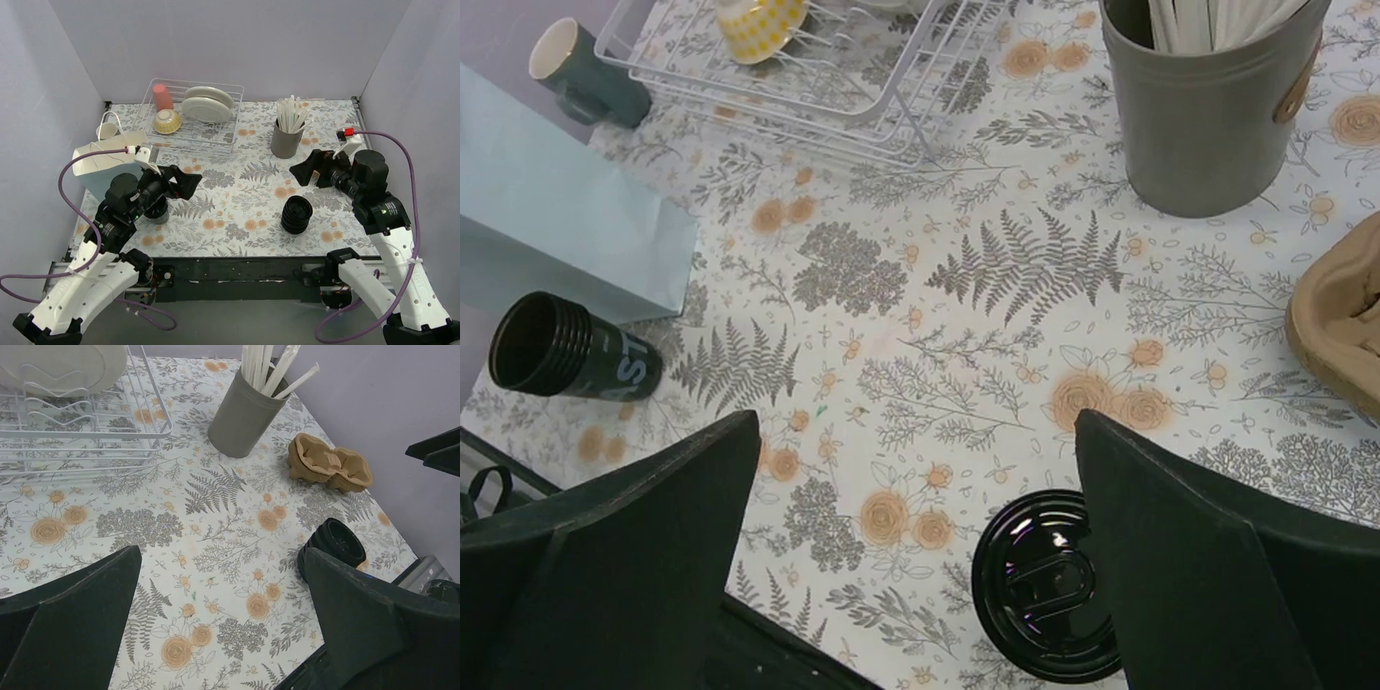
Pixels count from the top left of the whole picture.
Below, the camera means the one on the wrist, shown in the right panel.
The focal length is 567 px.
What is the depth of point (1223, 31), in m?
0.311
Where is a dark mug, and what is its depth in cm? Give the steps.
Pixel: (581, 70)
Opposite edges: (561, 109), (606, 62)
Apparent size = sqrt((606 - 561)^2 + (109 - 62)^2) = 65 px
Physical size: about 7.6 cm
Depth = focal length * physical size / apparent size = 567 * 7.6 / 65 = 66.3 cm
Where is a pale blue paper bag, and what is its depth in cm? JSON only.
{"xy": [561, 230], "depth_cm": 47.6}
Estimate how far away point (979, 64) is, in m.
0.520
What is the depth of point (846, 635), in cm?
41.8
